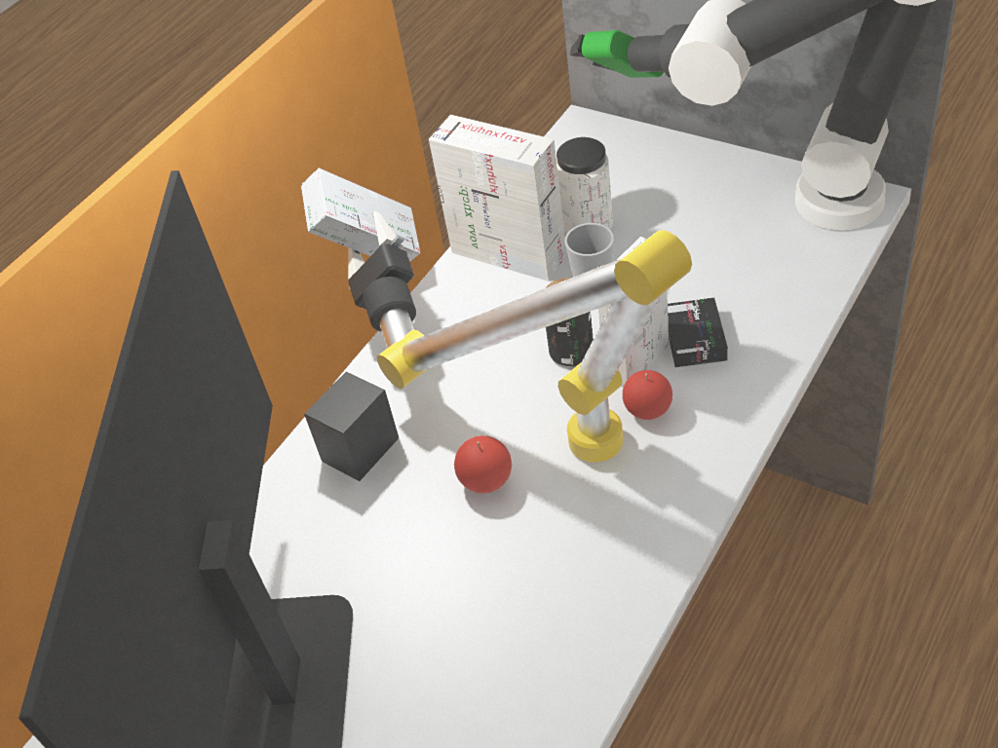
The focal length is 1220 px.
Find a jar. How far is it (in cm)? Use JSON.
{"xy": [584, 183], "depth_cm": 171.5}
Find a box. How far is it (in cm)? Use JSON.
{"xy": [696, 332], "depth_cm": 161.4}
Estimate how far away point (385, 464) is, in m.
1.56
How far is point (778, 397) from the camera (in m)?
1.56
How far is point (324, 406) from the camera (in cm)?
151.3
